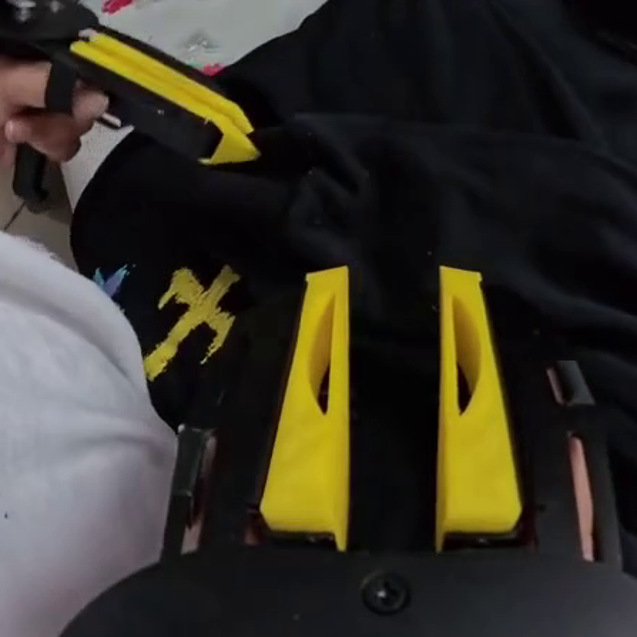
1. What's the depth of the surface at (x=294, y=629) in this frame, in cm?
Estimated at 4.5 centimetres.
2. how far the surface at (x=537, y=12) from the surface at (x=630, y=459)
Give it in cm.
roughly 38.4 centimetres
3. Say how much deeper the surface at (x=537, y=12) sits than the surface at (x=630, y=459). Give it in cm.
Depth difference is 8.2 centimetres.
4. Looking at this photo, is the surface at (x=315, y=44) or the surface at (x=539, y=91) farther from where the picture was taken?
Probably the surface at (x=315, y=44).
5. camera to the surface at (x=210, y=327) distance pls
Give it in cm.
Roughly 28.6 centimetres from the viewpoint.
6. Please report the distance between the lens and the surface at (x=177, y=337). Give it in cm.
About 29.3 centimetres from the camera.
